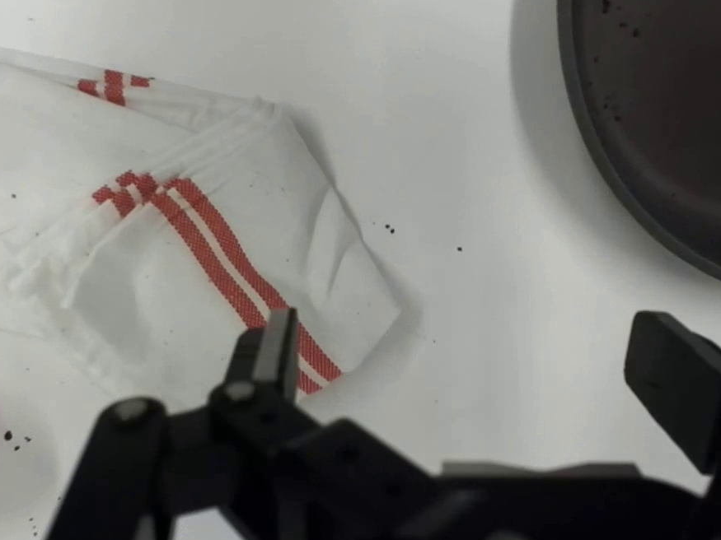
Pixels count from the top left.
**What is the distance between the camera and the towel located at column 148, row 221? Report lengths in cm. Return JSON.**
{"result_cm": 30.4}

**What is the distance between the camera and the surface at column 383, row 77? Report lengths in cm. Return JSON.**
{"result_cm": 34.0}

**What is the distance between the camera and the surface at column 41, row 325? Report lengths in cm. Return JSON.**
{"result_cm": 30.4}

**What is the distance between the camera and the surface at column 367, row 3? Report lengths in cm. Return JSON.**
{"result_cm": 33.0}

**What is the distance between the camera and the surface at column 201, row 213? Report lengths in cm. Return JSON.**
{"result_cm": 30.9}

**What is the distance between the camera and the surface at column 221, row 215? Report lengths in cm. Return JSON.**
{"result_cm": 31.1}

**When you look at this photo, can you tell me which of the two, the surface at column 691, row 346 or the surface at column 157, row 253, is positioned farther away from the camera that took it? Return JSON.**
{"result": "surface at column 157, row 253"}

